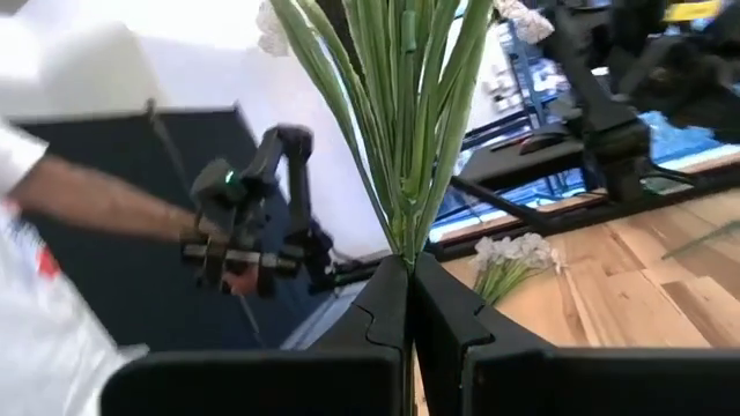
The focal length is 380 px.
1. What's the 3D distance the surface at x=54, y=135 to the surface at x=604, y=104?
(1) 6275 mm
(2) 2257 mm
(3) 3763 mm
2
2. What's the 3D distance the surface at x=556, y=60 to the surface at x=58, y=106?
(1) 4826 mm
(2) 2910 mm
2
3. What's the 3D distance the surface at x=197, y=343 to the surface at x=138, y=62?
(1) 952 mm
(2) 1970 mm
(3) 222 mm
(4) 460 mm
2
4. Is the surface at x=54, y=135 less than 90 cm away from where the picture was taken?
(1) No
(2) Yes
1
